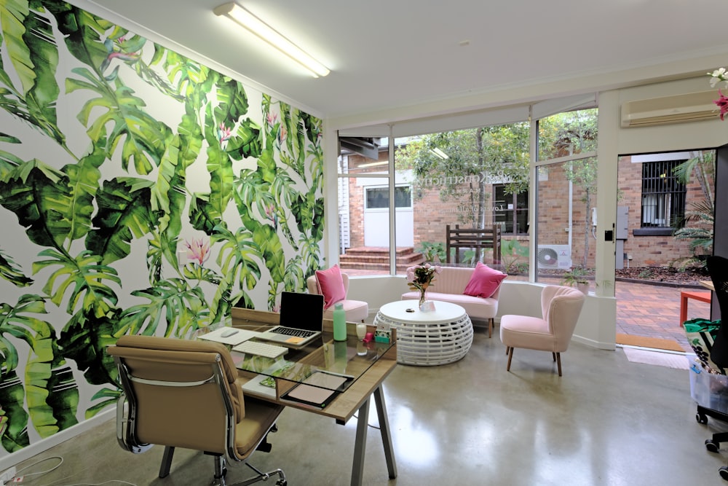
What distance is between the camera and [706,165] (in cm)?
673

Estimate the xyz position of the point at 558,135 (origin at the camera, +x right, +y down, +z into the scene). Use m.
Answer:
(2.47, -1.36, 4.47)

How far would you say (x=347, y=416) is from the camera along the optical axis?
1.54 metres

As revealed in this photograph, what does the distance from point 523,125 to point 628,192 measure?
519 centimetres

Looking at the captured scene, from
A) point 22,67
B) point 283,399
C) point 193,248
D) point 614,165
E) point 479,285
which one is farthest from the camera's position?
point 479,285

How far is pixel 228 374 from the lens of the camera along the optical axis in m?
1.47

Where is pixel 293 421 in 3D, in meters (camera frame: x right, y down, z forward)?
(-0.53, 1.36, 2.68)

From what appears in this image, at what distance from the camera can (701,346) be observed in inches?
102

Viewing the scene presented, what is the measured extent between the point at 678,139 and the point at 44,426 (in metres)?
5.97

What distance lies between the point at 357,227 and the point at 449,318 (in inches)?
104

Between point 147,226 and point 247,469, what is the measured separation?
6.57ft

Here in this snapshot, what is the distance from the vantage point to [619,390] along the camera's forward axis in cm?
307

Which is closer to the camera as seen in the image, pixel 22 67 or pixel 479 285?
pixel 22 67

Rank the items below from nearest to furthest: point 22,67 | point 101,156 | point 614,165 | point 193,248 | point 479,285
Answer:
1. point 22,67
2. point 101,156
3. point 193,248
4. point 614,165
5. point 479,285

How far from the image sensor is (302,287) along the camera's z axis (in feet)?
16.3

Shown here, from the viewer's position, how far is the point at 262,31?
2.89m

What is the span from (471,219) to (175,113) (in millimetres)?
4009

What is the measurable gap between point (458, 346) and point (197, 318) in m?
2.59

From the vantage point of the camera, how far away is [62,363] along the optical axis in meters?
2.41

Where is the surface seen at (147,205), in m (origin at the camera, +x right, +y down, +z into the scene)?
(-1.79, -0.31, 2.91)

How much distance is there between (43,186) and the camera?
2.30m

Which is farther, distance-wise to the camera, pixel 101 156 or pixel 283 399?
pixel 101 156

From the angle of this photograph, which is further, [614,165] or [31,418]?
[614,165]
